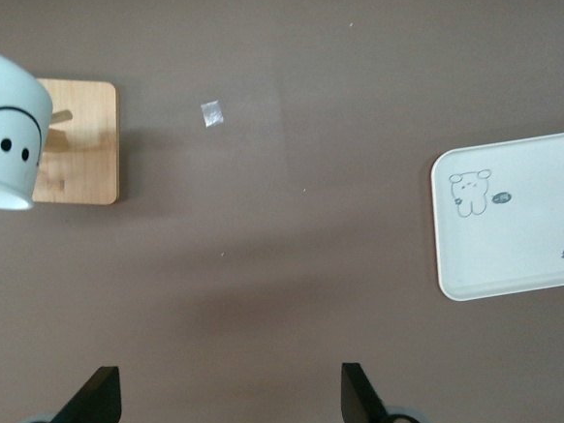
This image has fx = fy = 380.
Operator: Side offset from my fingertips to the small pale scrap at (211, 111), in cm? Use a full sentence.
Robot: To line the gripper up with the small pale scrap at (211, 111), it needs to move 5.1 cm left.
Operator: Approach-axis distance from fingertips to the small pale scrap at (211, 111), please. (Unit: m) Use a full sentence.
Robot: Projected onto the approach axis, the distance from the fingertips to the small pale scrap at (211, 111) comes to 0.356 m.
